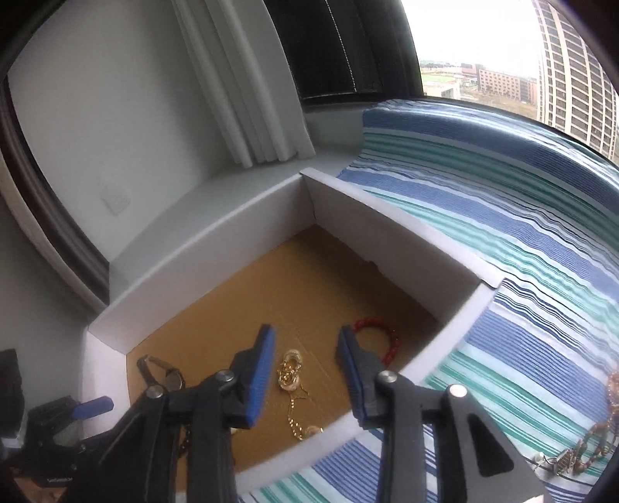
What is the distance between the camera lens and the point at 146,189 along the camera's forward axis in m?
0.671

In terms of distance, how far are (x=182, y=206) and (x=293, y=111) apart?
1.544 ft

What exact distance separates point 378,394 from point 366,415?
0.034ft

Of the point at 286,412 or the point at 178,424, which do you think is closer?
the point at 178,424

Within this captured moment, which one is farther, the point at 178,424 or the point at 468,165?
the point at 468,165

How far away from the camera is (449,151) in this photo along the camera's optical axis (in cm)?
38.9

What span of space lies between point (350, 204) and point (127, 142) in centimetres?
78.0

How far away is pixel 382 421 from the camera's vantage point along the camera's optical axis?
63 mm

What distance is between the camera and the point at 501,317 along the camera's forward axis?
206 millimetres

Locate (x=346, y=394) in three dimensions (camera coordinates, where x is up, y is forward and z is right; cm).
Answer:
(-12.9, 21.7, 4.2)

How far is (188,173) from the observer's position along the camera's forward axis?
2.478 feet

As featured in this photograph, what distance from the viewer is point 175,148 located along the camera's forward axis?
0.676 m

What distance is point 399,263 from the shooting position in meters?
0.250

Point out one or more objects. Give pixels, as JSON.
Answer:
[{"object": "red bracelet", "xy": [383, 341]}, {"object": "gold chain", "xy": [292, 377]}]

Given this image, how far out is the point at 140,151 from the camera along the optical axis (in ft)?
1.947

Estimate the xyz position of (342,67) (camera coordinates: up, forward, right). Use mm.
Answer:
(611, 529, 113)

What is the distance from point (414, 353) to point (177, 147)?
89.3 cm

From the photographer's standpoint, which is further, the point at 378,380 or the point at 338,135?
the point at 338,135
